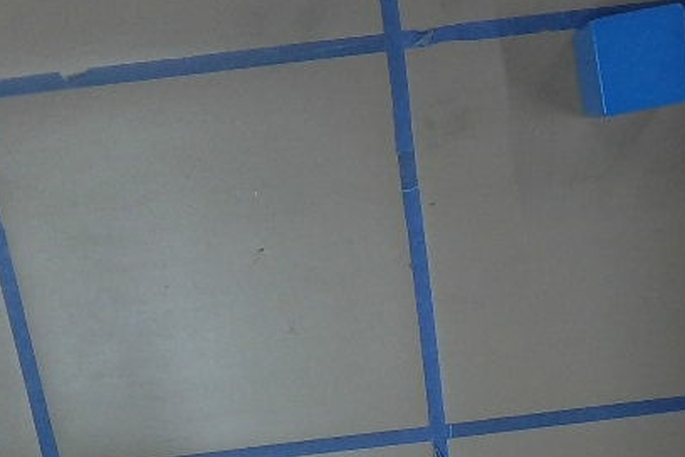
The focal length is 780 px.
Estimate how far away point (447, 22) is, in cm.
44.4
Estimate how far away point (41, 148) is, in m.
0.45
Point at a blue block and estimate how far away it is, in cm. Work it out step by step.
Pixel: (633, 59)
Edges: (625, 14), (642, 108)
Apparent size = √((642 - 625)² + (108 - 14)²) = 96 px
True size ≈ 4.8 cm
Distance from the camera = focal length × true size / apparent size = 780 × 4.8 / 96 = 39.0 cm
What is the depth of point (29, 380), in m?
0.48
